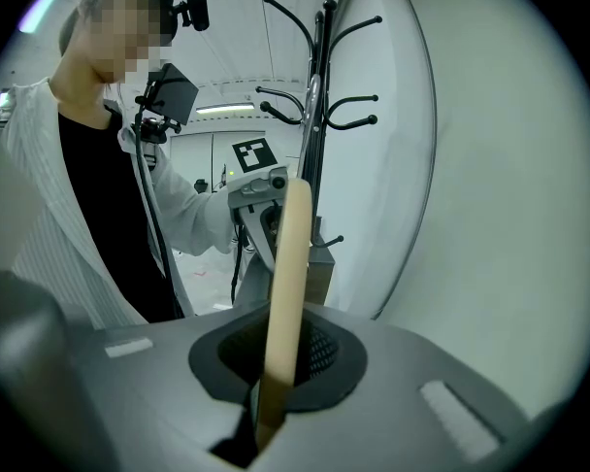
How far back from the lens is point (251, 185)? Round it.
19 centimeters
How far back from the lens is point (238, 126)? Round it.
363 centimeters
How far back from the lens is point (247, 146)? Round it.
19 centimeters
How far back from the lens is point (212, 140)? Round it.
382 centimeters
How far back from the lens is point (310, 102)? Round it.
27 centimeters
